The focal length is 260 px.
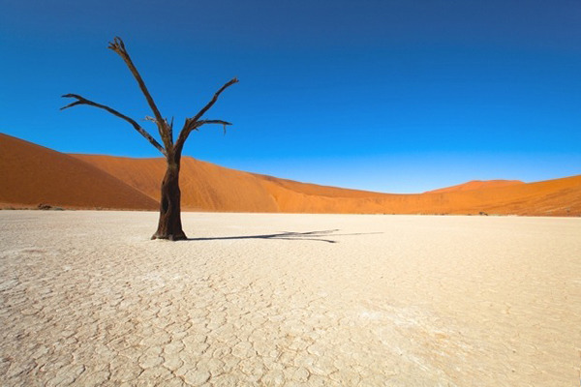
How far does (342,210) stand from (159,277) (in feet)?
152

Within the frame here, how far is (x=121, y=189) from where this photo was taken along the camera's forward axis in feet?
117

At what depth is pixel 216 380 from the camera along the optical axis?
2004mm

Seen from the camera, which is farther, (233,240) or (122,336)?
(233,240)

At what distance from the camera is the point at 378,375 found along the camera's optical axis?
206 centimetres

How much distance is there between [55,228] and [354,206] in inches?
1797

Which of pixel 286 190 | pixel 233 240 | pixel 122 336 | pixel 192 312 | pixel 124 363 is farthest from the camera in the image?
pixel 286 190

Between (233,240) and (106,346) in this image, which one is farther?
(233,240)

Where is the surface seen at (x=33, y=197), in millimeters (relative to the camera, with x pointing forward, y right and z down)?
(25797, -25084, 425)

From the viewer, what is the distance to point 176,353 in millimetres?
2342

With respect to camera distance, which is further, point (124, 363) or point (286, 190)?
point (286, 190)

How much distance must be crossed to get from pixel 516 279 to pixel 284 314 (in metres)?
4.58

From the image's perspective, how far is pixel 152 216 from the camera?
2191 centimetres

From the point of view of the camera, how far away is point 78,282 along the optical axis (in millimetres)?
4117

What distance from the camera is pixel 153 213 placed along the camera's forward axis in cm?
2675

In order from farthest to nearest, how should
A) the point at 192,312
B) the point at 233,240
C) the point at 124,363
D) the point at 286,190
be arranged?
the point at 286,190 → the point at 233,240 → the point at 192,312 → the point at 124,363

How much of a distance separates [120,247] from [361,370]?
289 inches

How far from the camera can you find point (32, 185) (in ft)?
88.7

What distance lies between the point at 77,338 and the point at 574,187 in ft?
144

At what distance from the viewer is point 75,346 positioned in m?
2.37

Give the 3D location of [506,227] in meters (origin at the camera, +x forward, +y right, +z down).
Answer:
(15.12, 12.38, 1.97)

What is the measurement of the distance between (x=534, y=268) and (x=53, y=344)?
8082 millimetres

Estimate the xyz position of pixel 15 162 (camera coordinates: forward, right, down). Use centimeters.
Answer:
(2869, -2989, -341)
